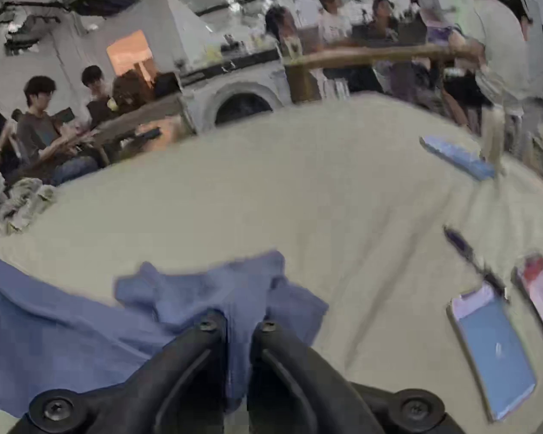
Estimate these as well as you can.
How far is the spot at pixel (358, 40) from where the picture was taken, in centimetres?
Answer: Around 133.9 centimetres
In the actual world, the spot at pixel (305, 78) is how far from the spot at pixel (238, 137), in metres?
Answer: Around 0.718 metres
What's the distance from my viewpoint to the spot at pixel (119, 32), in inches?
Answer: Around 158.1 inches
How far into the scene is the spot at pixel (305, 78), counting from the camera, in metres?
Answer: Around 1.219 metres
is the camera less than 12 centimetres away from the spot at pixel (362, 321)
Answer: Nope
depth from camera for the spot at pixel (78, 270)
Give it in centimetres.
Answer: Around 39.3 centimetres
